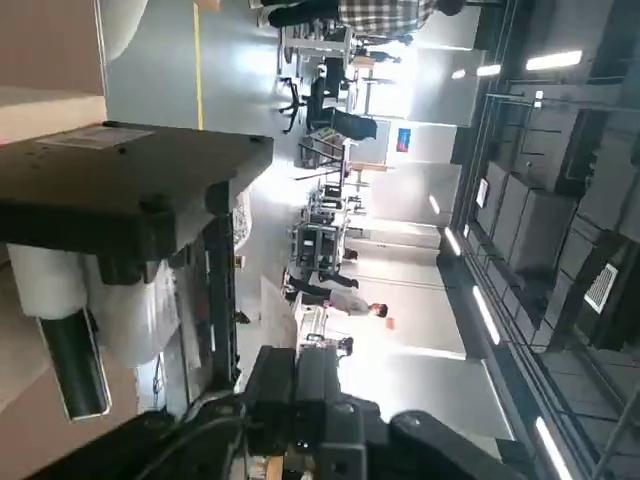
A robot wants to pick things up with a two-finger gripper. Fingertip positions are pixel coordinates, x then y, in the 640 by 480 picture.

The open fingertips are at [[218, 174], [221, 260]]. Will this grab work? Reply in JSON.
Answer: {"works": false, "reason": "blocked"}

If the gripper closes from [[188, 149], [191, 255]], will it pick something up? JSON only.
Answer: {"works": true}

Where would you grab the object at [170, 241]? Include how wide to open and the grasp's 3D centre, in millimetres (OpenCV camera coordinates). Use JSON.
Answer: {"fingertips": [[187, 256], [203, 148]], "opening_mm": 59, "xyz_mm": [-68, -22, 206]}

